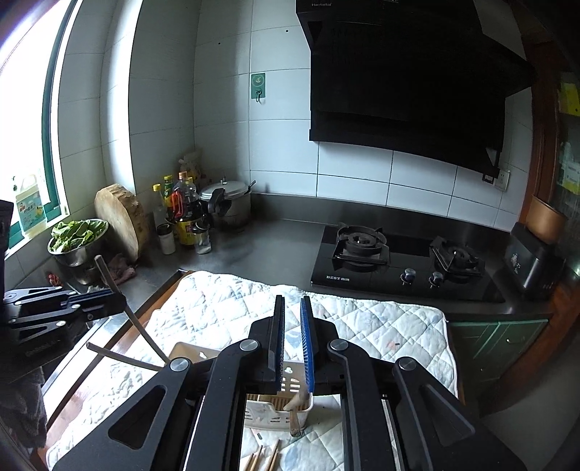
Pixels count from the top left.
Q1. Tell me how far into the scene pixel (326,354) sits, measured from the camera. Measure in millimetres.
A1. 78 mm

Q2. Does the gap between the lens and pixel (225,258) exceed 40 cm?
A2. yes

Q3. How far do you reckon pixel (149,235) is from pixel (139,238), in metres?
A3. 0.066 m

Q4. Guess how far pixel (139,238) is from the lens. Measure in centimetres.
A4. 62.3 cm

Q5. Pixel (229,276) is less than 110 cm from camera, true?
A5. yes

